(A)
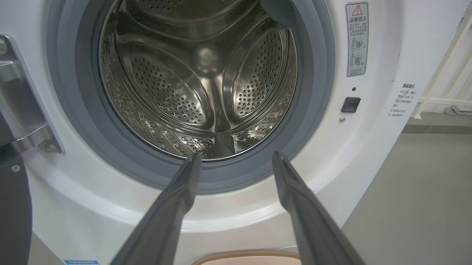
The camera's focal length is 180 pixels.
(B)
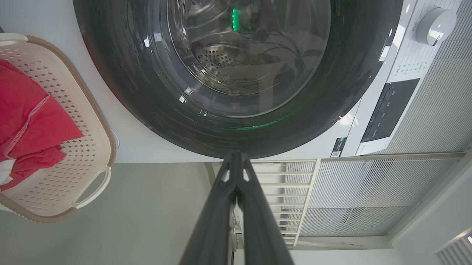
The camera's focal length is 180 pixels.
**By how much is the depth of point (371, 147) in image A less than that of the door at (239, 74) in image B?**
11 cm

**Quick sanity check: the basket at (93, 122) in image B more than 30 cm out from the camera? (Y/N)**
Y

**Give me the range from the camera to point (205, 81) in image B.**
40 cm

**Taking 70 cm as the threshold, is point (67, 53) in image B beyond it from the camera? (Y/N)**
N

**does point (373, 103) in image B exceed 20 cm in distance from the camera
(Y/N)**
Y

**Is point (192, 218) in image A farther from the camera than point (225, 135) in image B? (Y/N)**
N

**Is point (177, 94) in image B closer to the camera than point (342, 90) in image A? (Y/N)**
N

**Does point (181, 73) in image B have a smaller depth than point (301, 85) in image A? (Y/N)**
N

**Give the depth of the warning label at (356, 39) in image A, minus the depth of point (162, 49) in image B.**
-14 cm

